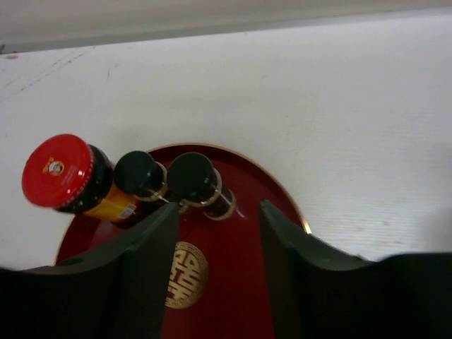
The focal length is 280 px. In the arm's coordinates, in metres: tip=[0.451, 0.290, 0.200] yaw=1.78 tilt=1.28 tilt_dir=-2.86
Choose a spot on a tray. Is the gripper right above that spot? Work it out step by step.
Tray: at (233, 282)
Where the gripper would land: (261, 249)
Offset right in the picture ≈ -0.032 m
Offset up in the picture ≈ -0.033 m
Picture right, in the arm's axes = (cos(yaw), sin(yaw)) = (cos(1.78), sin(1.78)) = (-0.208, 0.978)
Picture up, in the arm's axes = (-sin(yaw), cos(yaw)) = (-0.978, -0.208)
Move = offset right × picture right + offset up × picture up = -0.032 × (-0.208, 0.978) + (-0.033) × (-0.978, -0.208) = (0.039, -0.024) m
Goal = tip + move = (0.451, 0.290) + (0.039, -0.024) = (0.490, 0.266) m
Length of the move = √(0.039² + (-0.024)²) = 0.046 m
Lined up (within 0.02 m)? 0.046 ≥ 0.02, so no
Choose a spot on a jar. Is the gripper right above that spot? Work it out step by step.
Jar: at (60, 173)
Where the gripper would land: (261, 249)
Offset right in the picture ≈ -0.143 m
Offset up in the picture ≈ 0.048 m
Picture right, in the arm's axes = (cos(yaw), sin(yaw)) = (cos(1.78), sin(1.78)) = (-0.208, 0.978)
Picture up, in the arm's axes = (-sin(yaw), cos(yaw)) = (-0.978, -0.208)
Move = offset right × picture right + offset up × picture up = -0.143 × (-0.208, 0.978) + 0.048 × (-0.978, -0.208) = (-0.017, -0.150) m
Goal = tip + move = (0.451, 0.290) + (-0.017, -0.150) = (0.434, 0.140) m
Length of the move = √((-0.017)² + (-0.150)²) = 0.151 m
Lined up (within 0.02 m)? 0.151 ≥ 0.02, so no
